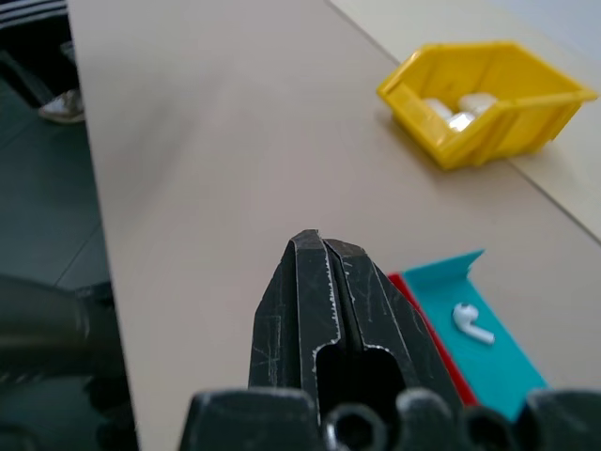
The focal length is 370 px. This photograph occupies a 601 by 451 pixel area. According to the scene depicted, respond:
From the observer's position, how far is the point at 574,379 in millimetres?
234

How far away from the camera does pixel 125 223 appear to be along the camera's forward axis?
10.73 inches

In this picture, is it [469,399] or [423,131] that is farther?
[423,131]

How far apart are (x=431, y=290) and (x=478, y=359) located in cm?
5.1

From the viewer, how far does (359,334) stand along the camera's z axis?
60 millimetres

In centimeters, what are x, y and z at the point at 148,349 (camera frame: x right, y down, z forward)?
(-8.6, 7.3, 21.5)

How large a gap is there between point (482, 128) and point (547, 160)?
0.437 feet

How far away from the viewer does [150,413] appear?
0.635 feet

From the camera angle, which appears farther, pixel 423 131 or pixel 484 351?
pixel 423 131

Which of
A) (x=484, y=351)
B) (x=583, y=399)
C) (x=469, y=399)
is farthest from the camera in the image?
(x=484, y=351)

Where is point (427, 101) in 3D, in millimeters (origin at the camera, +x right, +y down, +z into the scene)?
(139, -130, 391)

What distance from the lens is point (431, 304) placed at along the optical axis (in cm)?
25.1

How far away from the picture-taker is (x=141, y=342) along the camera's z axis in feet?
0.712

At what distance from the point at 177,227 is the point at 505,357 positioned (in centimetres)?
24.0

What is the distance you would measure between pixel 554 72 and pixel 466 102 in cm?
8.5

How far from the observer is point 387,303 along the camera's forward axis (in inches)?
2.60

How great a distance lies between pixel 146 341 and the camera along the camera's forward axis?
218 millimetres

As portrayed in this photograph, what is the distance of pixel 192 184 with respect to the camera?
1.010ft

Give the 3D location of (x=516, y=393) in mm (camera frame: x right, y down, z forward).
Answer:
(132, 101, 219)

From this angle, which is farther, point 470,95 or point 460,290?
point 470,95

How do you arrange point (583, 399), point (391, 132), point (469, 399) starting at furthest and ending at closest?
point (391, 132) > point (469, 399) > point (583, 399)

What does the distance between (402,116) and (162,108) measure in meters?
0.241

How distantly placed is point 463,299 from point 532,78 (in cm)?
28.2
